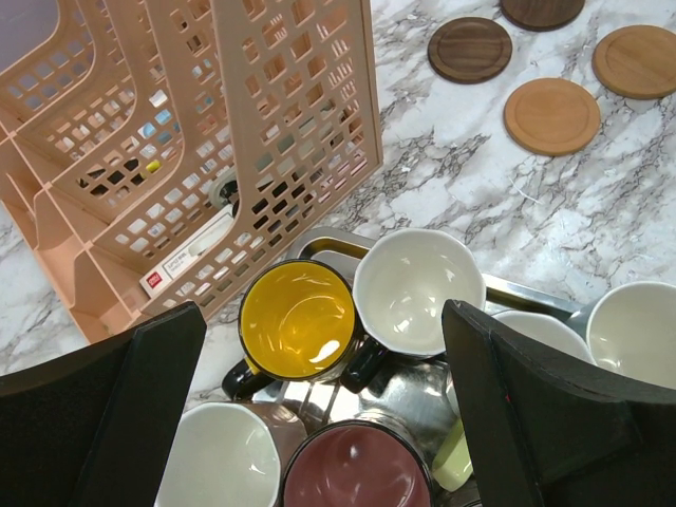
the surface at (189,118) to the surface at (389,147) dist:
0.201 m
the surface at (44,21) to the surface at (500,474) dist:
0.576 m
the surface at (487,353) to the surface at (492,436) dist:
0.021 m
the surface at (135,124) z distance from camera:
0.385 m
more remote of the surface at (500,474) and the surface at (44,21):
the surface at (44,21)
